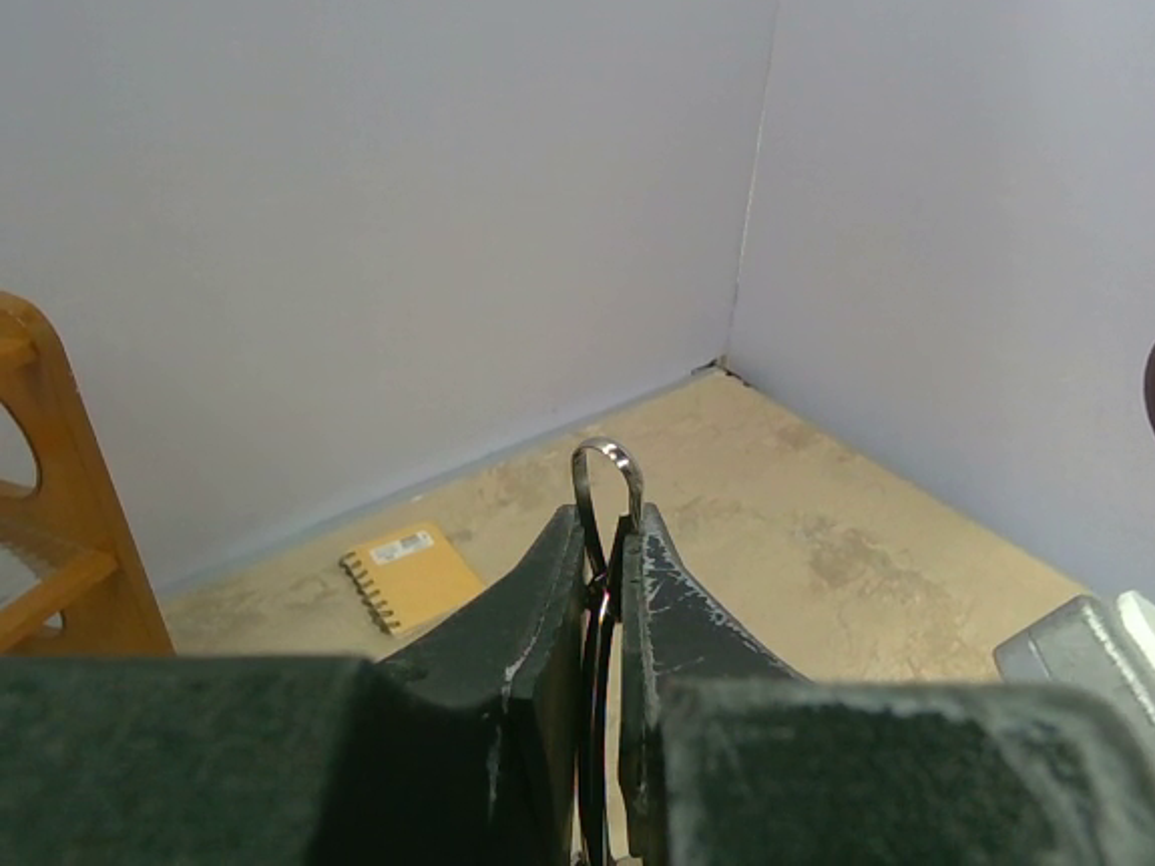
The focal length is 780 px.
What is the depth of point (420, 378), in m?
0.72
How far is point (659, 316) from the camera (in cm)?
90.2
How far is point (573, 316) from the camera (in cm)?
81.3
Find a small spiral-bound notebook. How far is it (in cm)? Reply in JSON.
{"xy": [412, 579], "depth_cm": 62.7}
